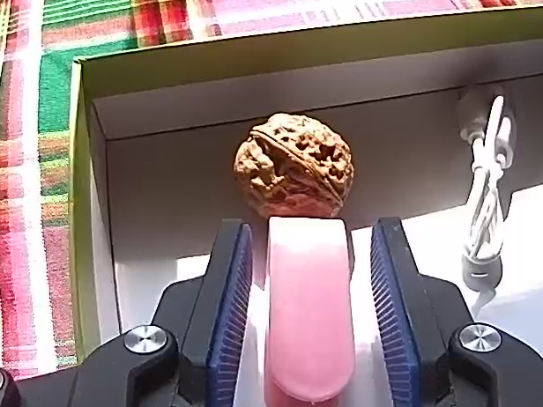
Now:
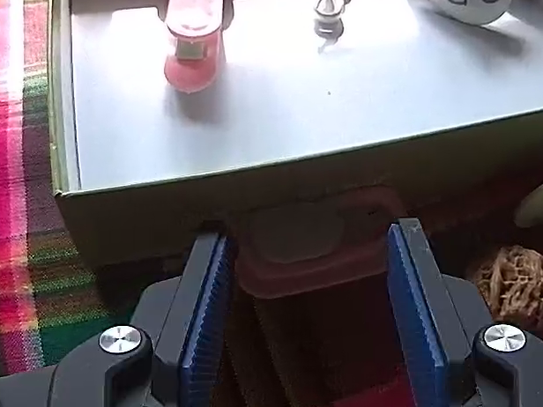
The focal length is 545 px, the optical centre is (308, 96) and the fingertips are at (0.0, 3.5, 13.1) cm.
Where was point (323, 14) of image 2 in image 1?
[478, 259]
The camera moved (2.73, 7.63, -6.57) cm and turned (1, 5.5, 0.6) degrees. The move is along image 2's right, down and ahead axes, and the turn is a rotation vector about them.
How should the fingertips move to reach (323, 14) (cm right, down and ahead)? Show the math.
In image 1: (478, 259)
Lens distortion: large, but it has little effect on this depth
Corrected for the turn = (478, 259) rotated by (-1, -5.5, -0.6) degrees = (425, 264)
Shift in y = 264 − 14 = 250 px
Pixels from centre = 264 − 96 = 168 px
Depth = (focal length × move down − pixels from centre × move ahead) ÷ shift = (545 × 7.63 − 168 × (-6.57)) ÷ 250 = (4158.35 − (-1103.76)) ÷ 250 = 5262.11 ÷ 250 = 21.0 cm
Right of the camera = (x − centre x) × depth ÷ focal length = (323 − 308) × 21.0 ÷ 545 = 0.6 cm
Down from the camera = (y − centre y) × depth ÷ focal length = (14 − 96) × 21.0 ÷ 545 = -3.2 cm
Offset = (right, down, depth) − fingertips = (0.6, -3.2, 21.0) − (0.0, 3.5, 13.1) = (0.6, -6.7, 7.9) cm
Between the fingers? no
